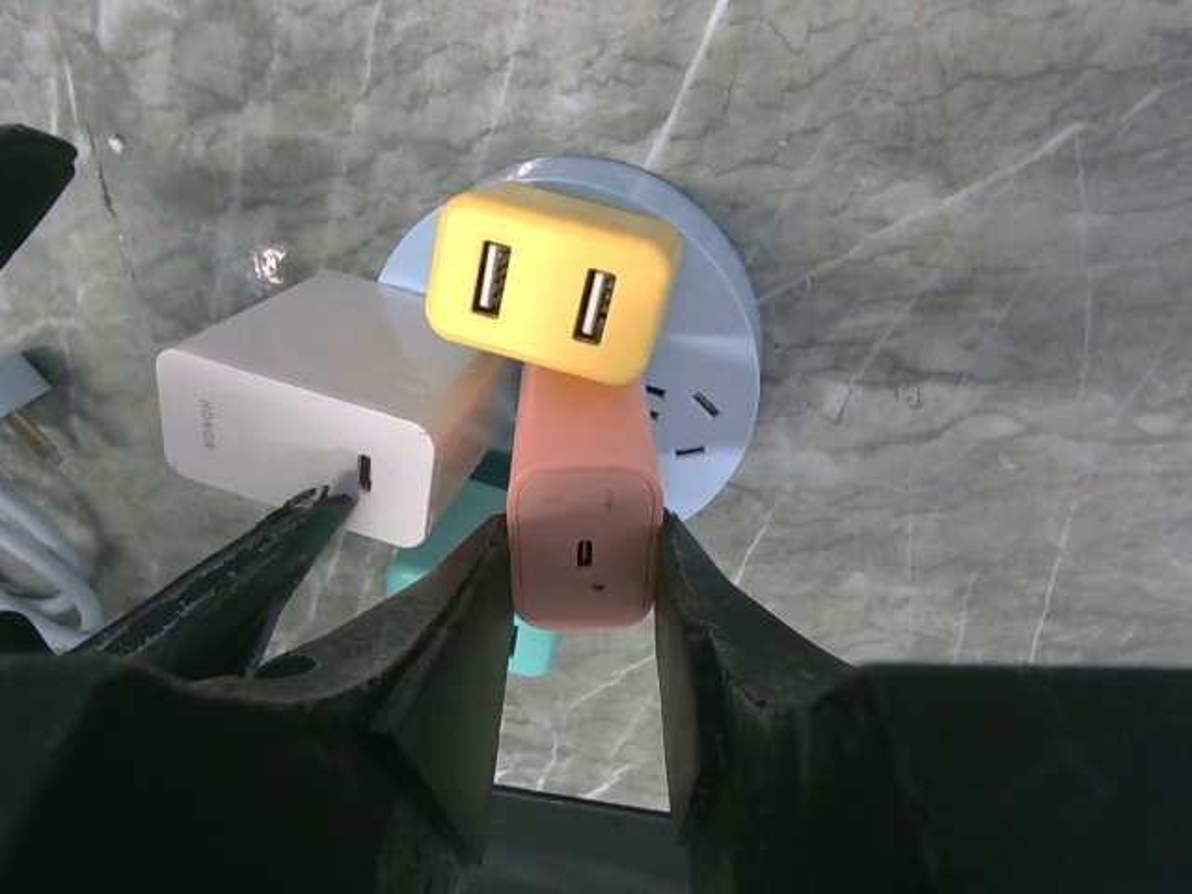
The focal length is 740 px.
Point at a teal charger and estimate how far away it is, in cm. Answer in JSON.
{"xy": [481, 501], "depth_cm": 17.6}
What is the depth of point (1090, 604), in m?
0.22
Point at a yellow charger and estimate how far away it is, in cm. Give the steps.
Position in the image: (552, 280)
Opposite edges: (435, 248), (665, 310)
Span in pixels = sqrt((665 - 435)**2 + (310 - 248)**2) = 238 px
Actual span ~ 4.0 cm
Depth = focal length * actual span / span in pixels = 740 * 4.0 / 238 = 12.4 cm
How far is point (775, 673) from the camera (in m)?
0.07
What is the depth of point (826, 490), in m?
0.22
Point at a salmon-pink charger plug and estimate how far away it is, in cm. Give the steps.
Position in the image: (585, 485)
Opposite edges: (510, 494), (662, 511)
Span in pixels = sqrt((662 - 510)**2 + (511 - 494)**2) = 153 px
Actual span ~ 2.7 cm
Depth = focal length * actual span / span in pixels = 740 * 2.7 / 153 = 13.1 cm
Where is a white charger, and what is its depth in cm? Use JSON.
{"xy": [328, 382], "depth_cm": 13.2}
